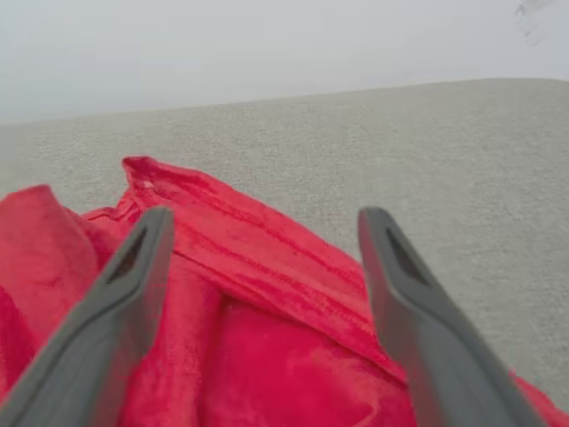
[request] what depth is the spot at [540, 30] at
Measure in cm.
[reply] 57.6
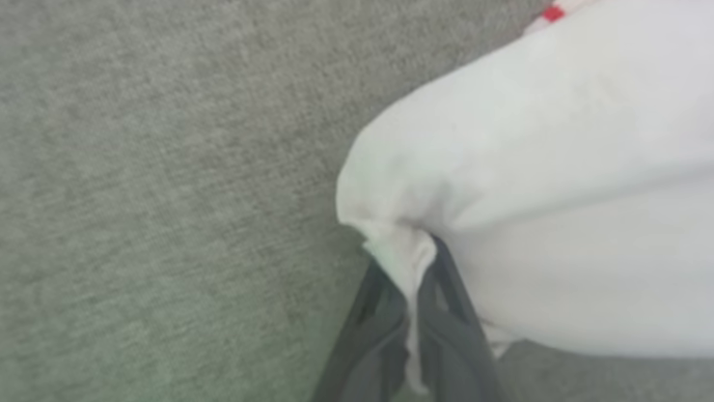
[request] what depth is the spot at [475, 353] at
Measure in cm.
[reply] 6.8
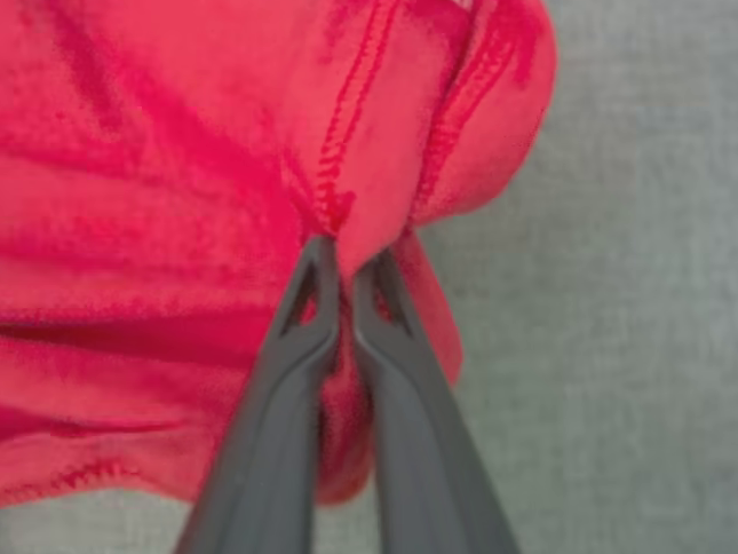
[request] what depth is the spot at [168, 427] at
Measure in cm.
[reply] 13.7
